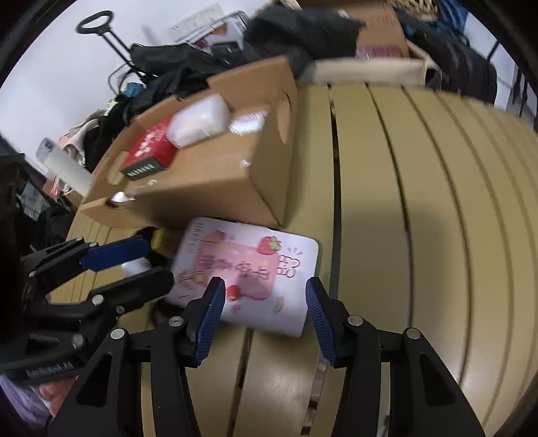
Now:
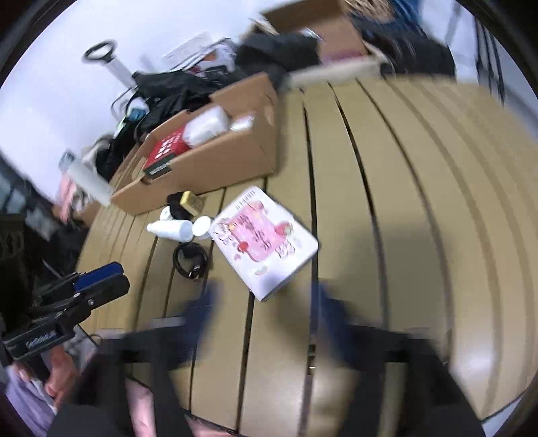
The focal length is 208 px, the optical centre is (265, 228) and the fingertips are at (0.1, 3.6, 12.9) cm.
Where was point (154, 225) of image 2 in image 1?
[126, 265]
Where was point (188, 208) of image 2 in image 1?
[162, 252]
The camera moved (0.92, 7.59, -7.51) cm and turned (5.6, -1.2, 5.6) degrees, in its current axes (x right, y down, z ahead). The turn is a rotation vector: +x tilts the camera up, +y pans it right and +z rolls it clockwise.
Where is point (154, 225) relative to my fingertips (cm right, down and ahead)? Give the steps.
Same point in image 1: (126, 265)
Lens distortion: too large to triangulate
Estimated depth ≈ 27.0 cm
Right of the camera ≈ -16.1 cm
Down from the camera ≈ -0.4 cm
Offset = (right, down, depth) - fingertips = (-16.1, -0.4, 27.0) - (0.1, 3.6, 12.9) = (-16.2, -4.0, 14.1) cm
If I closed now, would that point be between the fingertips? no
